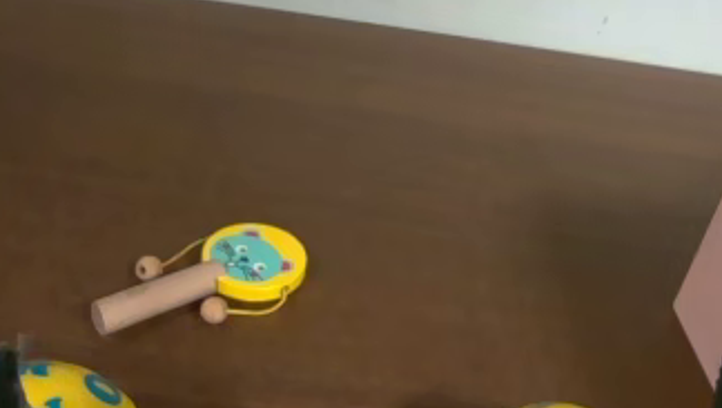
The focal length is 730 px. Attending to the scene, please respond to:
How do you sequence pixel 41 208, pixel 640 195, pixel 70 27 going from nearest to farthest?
pixel 41 208, pixel 640 195, pixel 70 27

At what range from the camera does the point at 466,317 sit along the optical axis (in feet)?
1.15

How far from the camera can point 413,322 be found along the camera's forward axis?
34.3 cm

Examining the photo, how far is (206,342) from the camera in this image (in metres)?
0.32

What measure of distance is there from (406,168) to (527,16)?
231 millimetres

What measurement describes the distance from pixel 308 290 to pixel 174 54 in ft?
0.85

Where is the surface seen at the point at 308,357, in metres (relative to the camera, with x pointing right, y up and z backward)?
(-0.022, -0.065, -0.320)

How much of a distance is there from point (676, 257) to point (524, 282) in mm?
97

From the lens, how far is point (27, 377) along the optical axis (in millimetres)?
233

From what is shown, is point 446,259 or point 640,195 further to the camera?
point 640,195

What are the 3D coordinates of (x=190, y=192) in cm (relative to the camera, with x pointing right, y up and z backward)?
(-9.3, 0.7, -40.1)

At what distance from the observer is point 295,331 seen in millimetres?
332

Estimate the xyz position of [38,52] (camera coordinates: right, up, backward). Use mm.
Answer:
(-230, 108, -512)

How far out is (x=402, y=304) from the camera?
35.1cm

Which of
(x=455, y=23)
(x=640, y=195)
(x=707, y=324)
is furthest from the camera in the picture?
(x=455, y=23)

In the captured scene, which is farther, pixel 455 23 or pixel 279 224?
pixel 455 23

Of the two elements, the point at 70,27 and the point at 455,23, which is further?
the point at 455,23

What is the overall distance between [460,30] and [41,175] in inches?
14.11

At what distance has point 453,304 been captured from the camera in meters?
0.35

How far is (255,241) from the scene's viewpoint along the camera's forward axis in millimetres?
357

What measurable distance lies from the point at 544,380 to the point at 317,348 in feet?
0.33

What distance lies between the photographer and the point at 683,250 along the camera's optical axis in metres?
0.41

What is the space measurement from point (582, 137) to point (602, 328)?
0.18m
